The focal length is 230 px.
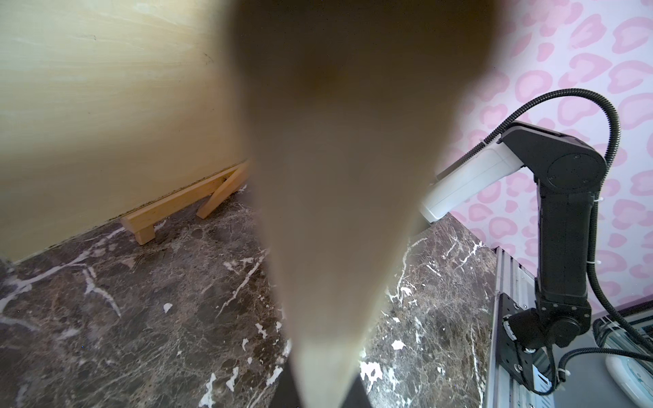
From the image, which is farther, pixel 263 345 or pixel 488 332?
pixel 488 332

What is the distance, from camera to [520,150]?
33.6 centimetres

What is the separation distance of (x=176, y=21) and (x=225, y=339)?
358 millimetres

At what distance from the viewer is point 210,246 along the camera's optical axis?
33.7cm

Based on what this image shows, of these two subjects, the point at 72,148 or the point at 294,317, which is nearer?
the point at 294,317

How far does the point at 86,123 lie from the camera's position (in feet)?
0.724

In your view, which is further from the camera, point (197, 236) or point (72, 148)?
point (197, 236)

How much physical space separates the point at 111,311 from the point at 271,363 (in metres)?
0.187

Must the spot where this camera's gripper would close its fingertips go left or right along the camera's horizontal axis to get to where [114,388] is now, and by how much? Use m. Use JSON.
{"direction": "left", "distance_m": 0.194}

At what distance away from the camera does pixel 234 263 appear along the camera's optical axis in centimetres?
33.7

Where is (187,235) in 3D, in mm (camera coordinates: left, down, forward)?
(191, 44, 332)

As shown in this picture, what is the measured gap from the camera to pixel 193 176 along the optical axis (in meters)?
0.332

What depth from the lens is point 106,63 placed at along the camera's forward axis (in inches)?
8.77

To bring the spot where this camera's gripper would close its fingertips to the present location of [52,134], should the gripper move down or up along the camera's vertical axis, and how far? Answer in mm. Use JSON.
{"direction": "up", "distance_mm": 109}

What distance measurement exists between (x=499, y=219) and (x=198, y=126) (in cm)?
86.1

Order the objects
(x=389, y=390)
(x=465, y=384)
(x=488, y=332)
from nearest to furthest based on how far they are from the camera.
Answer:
(x=389, y=390), (x=465, y=384), (x=488, y=332)

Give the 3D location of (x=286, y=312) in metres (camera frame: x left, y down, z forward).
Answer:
(0.009, 0.029, 0.064)

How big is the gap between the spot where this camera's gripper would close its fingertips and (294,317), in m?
0.035

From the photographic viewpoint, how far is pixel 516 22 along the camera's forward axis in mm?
557

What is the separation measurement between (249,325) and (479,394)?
0.389m

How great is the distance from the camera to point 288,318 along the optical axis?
0.064 meters

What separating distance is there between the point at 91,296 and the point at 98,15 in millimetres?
266

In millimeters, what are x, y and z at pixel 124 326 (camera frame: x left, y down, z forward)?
(209, 125, 245)

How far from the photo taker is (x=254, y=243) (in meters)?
0.369

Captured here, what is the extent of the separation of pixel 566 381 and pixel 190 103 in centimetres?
84.7

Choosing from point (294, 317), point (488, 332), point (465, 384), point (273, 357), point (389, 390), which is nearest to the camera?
point (294, 317)

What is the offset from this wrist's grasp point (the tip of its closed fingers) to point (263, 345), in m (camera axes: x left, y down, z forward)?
(0.070, 0.118, 0.193)
